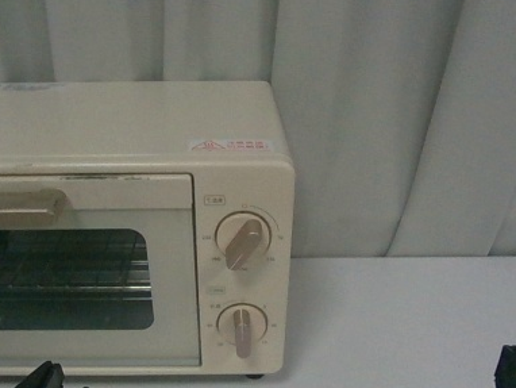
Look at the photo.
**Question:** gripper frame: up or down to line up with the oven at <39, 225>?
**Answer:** down

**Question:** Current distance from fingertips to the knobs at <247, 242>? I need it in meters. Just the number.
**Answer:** 0.248

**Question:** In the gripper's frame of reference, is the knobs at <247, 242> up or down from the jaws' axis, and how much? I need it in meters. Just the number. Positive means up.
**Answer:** -0.103

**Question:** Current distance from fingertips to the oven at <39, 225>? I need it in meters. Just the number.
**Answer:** 0.246

